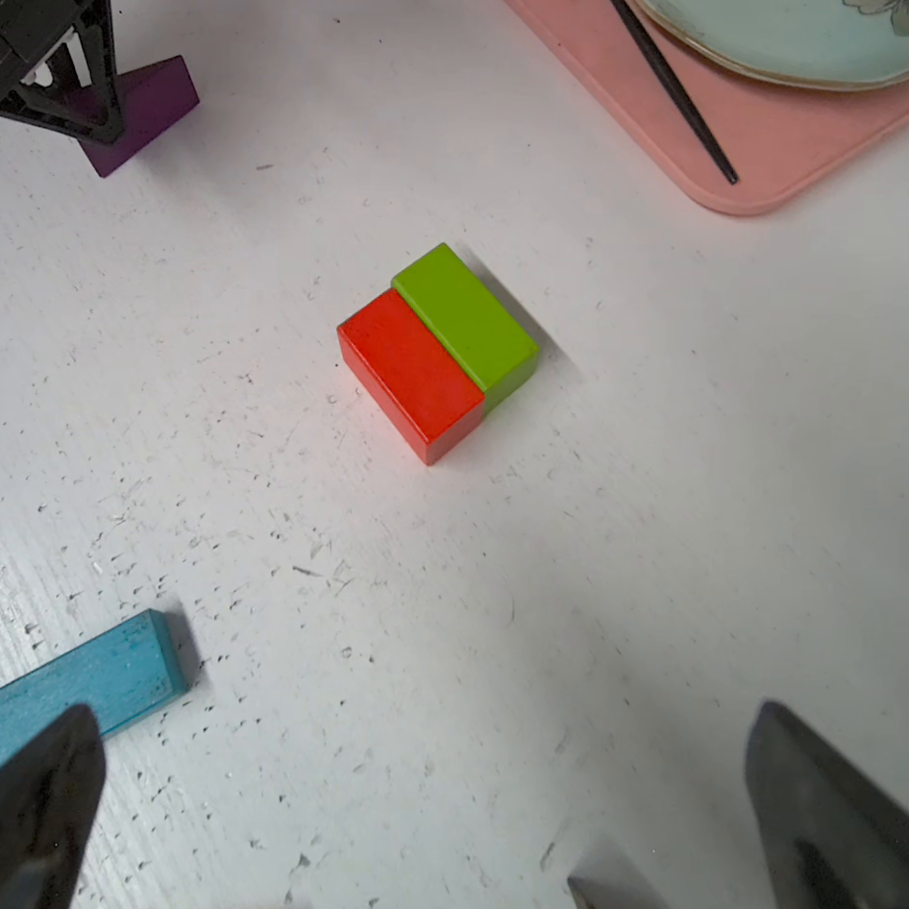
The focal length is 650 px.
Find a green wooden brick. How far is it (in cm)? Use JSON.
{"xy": [473, 324], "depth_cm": 25.9}
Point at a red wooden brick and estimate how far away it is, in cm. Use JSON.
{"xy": [415, 380], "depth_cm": 25.0}
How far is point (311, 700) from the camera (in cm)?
23.2
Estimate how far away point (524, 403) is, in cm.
27.8
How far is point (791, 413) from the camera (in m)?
0.277
